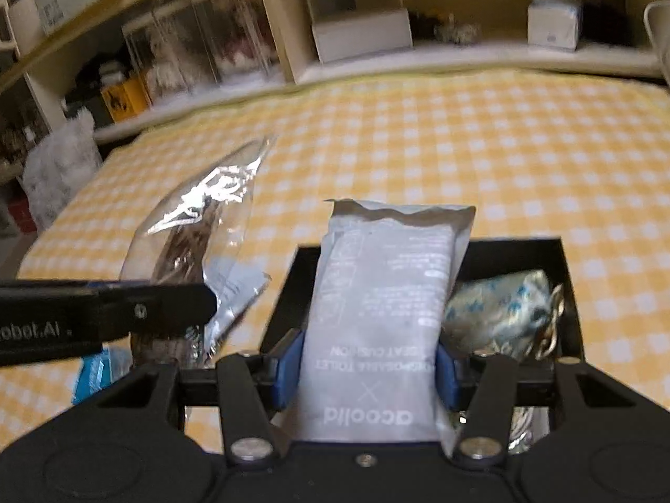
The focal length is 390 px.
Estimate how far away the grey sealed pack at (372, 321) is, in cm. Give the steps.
True size ≈ 4.8 cm
Endpoints: (308, 312), (440, 331)
Apparent size = √((440 − 308)² + (331 − 312)²) = 133 px
Distance from the camera = focal length × true size ÷ apparent size = 390 × 4.8 ÷ 133 = 14.1 cm
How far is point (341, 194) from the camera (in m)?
0.433
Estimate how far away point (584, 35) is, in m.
0.589
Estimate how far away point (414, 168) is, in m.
0.439
